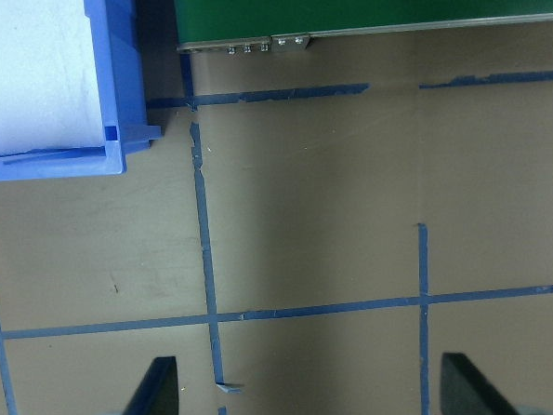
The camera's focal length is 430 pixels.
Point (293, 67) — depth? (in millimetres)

443

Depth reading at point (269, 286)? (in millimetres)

483

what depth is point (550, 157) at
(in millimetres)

473

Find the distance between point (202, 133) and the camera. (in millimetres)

450

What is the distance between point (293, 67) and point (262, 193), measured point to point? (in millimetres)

134

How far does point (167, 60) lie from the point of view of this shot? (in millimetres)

436

